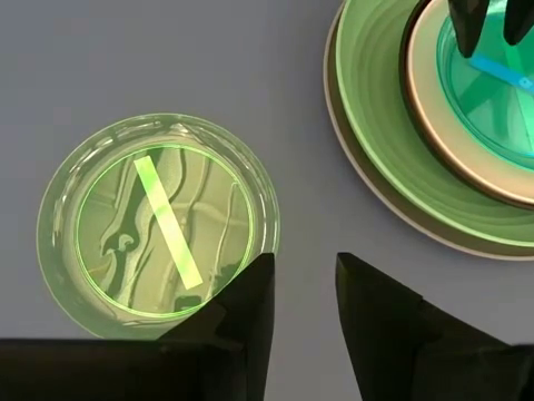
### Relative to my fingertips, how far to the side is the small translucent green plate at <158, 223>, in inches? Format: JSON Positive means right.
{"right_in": -3.4}

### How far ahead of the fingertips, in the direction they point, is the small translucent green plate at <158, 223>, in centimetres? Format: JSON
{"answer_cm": 13.0}

